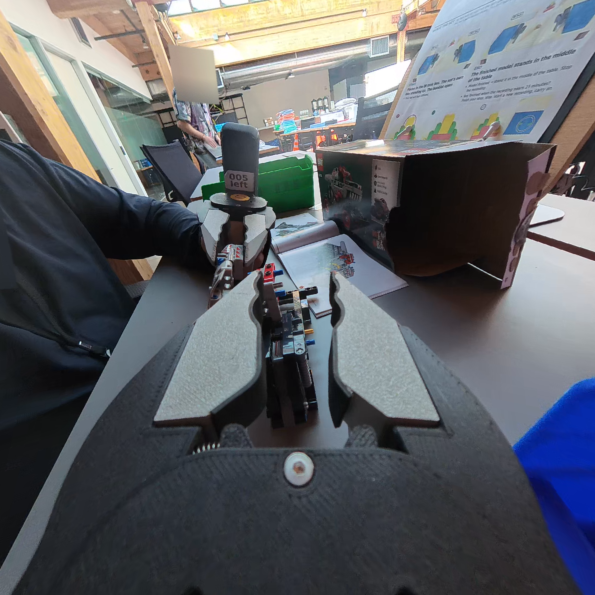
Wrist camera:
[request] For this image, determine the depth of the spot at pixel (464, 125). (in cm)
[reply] Close to 35.2 centimeters.
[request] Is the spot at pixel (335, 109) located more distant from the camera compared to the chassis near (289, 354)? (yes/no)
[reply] yes
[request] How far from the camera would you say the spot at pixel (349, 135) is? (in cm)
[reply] Roughly 390.0 centimeters from the viewpoint.
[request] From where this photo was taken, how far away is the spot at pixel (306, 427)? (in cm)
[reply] The camera is 19.1 centimeters from the spot at pixel (306, 427).
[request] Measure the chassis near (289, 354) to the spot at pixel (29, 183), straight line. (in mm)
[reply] Roughly 448 millimeters in a straight line.
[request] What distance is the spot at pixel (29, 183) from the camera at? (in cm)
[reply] 34.1 centimeters, roughly.
